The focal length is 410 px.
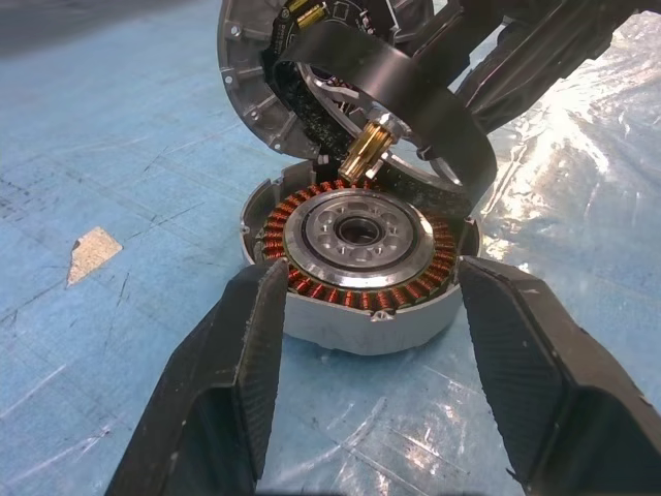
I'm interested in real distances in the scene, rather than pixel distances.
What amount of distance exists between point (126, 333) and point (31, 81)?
0.29 meters

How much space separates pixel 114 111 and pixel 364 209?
0.752ft

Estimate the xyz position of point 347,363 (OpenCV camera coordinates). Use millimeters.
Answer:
(6, 43, 154)

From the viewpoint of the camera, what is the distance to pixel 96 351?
15.4 cm

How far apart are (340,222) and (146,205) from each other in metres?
0.12

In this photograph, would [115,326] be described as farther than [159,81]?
No

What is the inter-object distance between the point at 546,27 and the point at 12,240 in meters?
0.25

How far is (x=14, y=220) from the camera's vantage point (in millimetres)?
209

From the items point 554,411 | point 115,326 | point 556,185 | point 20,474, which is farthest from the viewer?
point 556,185

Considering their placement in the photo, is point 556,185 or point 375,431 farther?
point 556,185

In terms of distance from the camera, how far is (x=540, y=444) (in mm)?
67

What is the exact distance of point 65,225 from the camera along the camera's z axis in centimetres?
20.6

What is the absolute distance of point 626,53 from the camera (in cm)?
41.8

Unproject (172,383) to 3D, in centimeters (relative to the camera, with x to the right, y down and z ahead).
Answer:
(-2.5, 2.1, 6.4)

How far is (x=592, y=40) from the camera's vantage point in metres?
0.13

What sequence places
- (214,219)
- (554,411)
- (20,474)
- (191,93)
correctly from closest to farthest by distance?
(554,411), (20,474), (214,219), (191,93)

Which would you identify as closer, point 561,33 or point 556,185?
point 561,33

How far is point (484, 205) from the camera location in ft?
0.74

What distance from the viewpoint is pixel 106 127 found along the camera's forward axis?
279 millimetres

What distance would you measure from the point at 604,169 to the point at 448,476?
223 mm

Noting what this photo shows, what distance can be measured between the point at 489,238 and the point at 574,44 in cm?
9.7

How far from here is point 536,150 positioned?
269 millimetres

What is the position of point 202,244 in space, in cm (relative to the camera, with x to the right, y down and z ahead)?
(-6.2, -0.2, 19.8)
